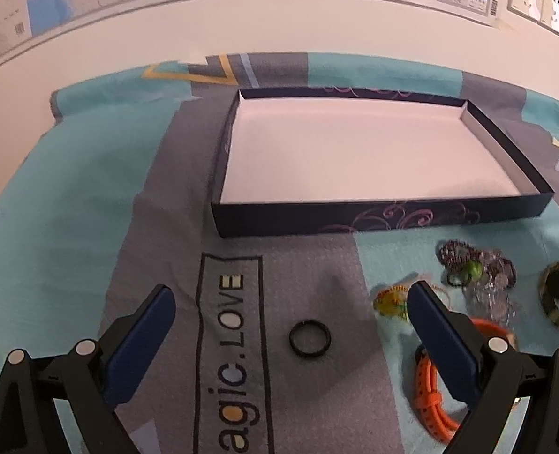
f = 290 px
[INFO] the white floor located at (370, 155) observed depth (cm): 25.2
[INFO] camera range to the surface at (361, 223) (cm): 18.7
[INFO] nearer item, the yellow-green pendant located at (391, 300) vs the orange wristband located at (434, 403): orange wristband
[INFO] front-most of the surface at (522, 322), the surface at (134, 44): surface at (522, 322)
